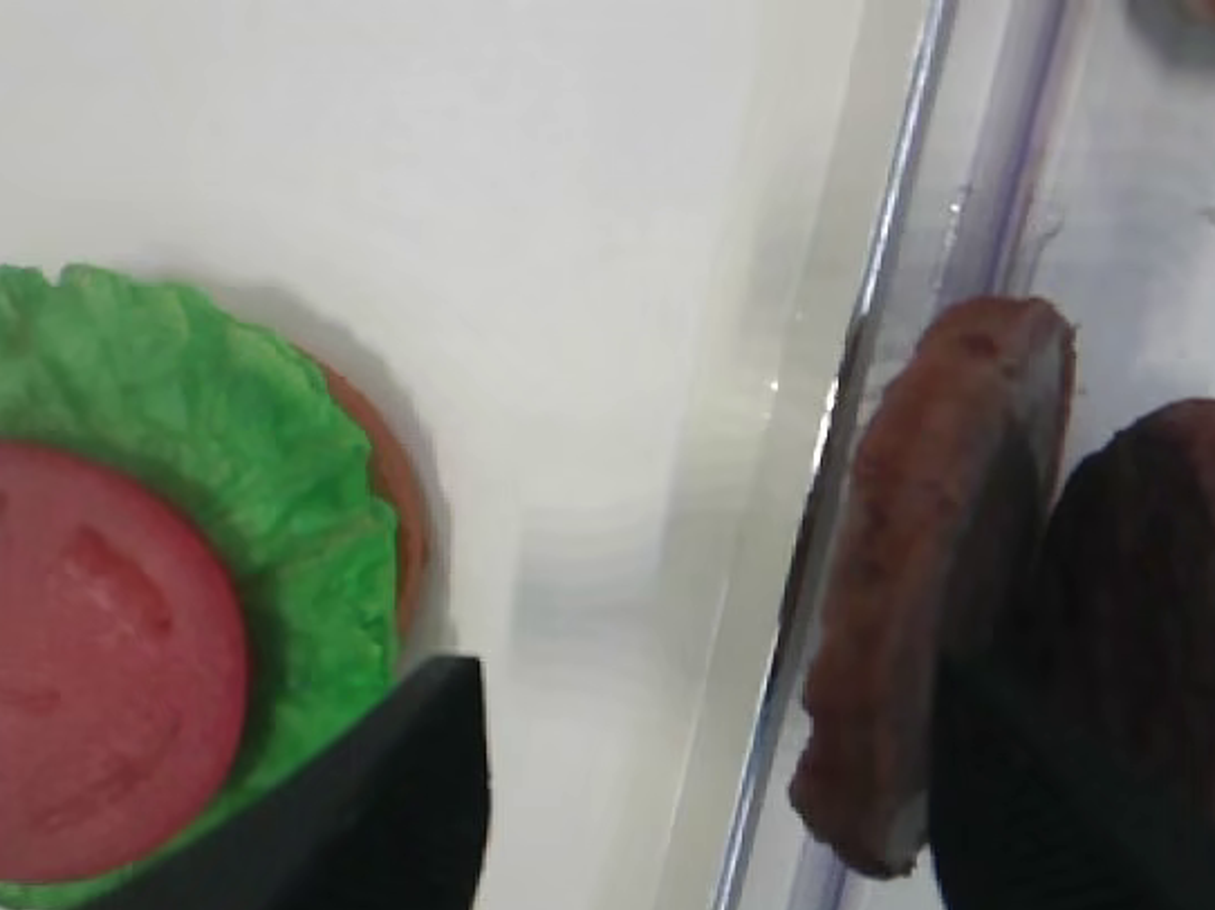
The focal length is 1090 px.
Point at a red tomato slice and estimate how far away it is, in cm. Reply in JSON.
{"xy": [115, 617], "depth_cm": 18.8}
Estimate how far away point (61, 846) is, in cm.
19.3
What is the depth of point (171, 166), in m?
0.208
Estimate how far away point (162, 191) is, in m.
0.209
